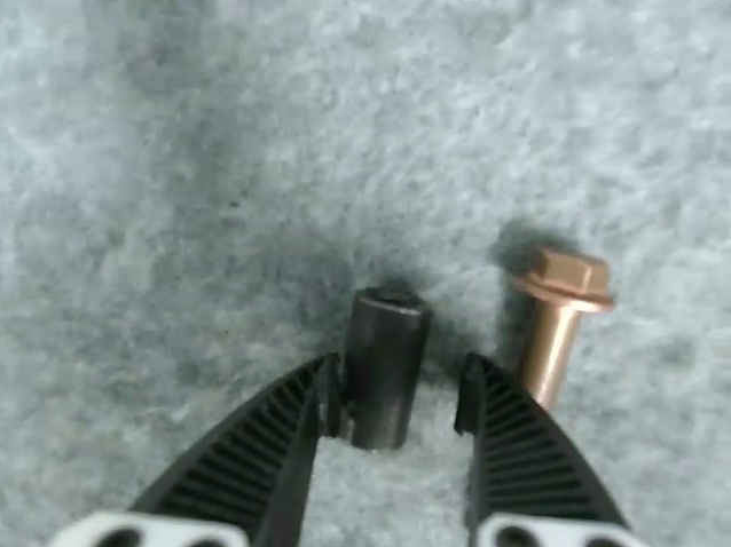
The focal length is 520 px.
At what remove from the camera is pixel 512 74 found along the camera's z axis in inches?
4.51

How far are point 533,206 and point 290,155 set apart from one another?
0.060 metres

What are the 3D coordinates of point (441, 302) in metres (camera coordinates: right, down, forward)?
(0.018, 0.007, 0.123)

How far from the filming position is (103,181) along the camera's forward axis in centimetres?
14.2

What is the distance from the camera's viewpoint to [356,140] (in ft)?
0.408

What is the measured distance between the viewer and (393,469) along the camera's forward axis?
0.428ft

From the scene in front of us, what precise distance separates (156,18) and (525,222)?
0.106 meters

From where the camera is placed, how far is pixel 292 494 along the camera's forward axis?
0.091 m

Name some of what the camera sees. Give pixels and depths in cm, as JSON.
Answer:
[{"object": "black sleeve", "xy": [387, 355], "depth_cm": 11.0}, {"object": "copper bolt", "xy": [555, 320], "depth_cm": 10.7}]

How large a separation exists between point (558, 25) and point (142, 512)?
120 mm

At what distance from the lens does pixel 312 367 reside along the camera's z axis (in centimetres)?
11.4

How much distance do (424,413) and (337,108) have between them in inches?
3.05

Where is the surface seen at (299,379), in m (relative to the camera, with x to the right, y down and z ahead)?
(-0.014, 0.023, 0.111)

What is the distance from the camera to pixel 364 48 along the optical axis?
0.122 m

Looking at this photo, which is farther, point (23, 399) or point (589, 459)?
point (23, 399)

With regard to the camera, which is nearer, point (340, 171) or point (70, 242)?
point (340, 171)

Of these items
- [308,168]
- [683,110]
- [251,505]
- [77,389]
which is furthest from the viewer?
[77,389]

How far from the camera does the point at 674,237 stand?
0.110m
